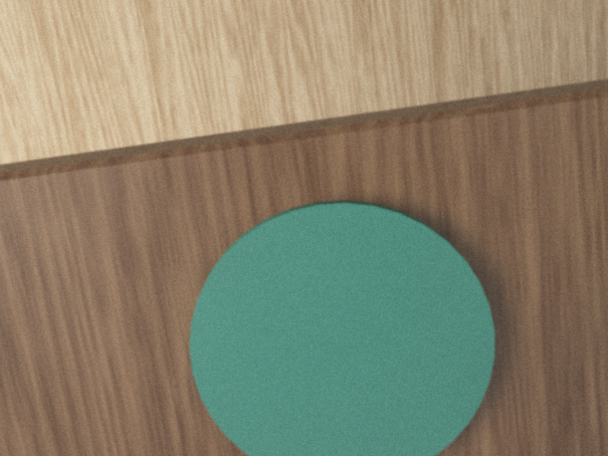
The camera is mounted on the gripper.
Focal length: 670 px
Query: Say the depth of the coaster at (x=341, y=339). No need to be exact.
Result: 19 centimetres
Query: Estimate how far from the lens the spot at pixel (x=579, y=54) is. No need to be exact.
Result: 97 centimetres
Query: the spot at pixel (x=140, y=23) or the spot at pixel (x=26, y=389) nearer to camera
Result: the spot at pixel (x=26, y=389)
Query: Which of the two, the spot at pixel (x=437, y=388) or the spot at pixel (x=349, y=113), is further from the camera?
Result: the spot at pixel (x=349, y=113)
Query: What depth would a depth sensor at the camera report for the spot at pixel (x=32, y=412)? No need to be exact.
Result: 20 centimetres
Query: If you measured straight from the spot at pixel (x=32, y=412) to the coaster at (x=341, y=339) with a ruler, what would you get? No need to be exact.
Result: 10 centimetres
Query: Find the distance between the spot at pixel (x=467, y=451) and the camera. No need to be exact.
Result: 20 centimetres
